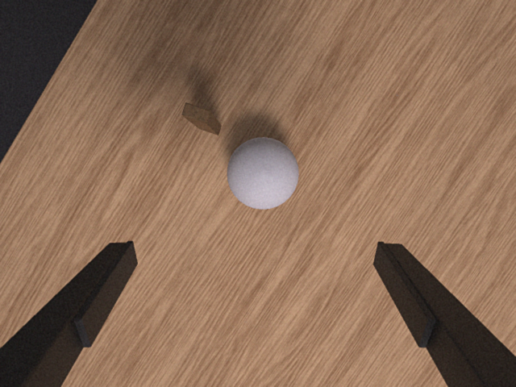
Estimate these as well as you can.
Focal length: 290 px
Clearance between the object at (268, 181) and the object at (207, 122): 2 centimetres
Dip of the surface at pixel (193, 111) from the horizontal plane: 0 degrees
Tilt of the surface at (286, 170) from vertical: 52 degrees
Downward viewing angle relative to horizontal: 87 degrees
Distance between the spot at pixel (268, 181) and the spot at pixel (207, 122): 5 centimetres
